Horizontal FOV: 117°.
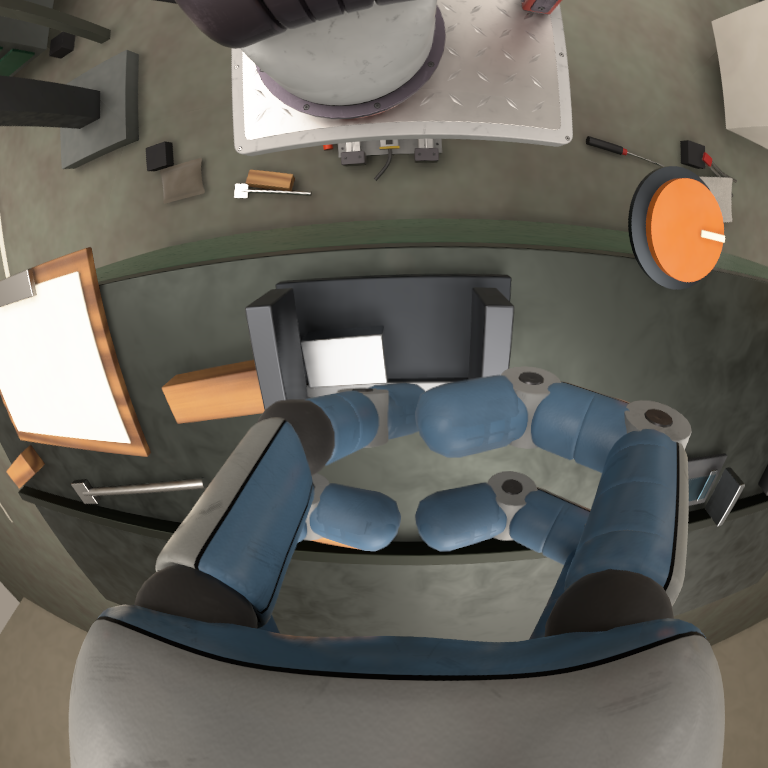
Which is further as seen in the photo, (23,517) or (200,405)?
(23,517)

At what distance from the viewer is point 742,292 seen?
312 mm

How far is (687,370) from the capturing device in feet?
1.20

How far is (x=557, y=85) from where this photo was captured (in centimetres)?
26.7

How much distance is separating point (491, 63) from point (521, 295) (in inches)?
9.58

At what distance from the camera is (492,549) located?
0.48 m

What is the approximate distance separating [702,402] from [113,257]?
5.897ft

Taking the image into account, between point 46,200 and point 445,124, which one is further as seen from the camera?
point 46,200

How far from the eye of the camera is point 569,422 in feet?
0.26

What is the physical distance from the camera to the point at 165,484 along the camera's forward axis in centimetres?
48.6

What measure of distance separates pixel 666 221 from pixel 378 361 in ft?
1.05

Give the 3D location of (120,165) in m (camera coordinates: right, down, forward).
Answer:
(-1.000, -0.829, 1.014)

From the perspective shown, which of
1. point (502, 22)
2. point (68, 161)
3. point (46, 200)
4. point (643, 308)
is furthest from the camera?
point (46, 200)

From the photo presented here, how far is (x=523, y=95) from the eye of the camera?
277mm

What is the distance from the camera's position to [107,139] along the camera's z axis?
0.90m

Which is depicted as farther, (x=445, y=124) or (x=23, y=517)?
(x=23, y=517)

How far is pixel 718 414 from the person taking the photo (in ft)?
1.28

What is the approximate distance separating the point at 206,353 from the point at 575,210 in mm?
1176

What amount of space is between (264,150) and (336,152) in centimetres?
84.1

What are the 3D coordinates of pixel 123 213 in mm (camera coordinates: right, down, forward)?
(-1000, -655, 1102)

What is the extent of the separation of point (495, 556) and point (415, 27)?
1.947ft

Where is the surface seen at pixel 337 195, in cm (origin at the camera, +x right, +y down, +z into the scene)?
(-14.6, -59.2, 107.7)

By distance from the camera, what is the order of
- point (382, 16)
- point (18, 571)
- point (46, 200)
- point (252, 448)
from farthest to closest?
point (18, 571) > point (46, 200) > point (382, 16) > point (252, 448)
